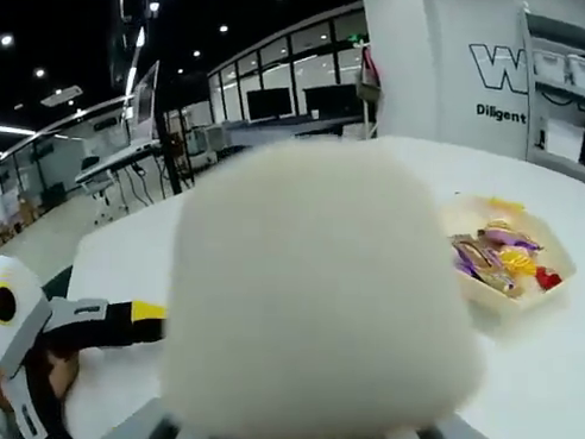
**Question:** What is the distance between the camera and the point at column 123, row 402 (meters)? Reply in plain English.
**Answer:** About 0.12 metres from the camera.

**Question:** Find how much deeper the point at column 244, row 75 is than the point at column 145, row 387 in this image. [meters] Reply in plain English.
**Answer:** Looks like 4.40 metres.

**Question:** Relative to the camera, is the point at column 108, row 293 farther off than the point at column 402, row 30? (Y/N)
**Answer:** N

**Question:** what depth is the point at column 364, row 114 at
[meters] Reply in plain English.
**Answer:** I'd say 2.38 metres.

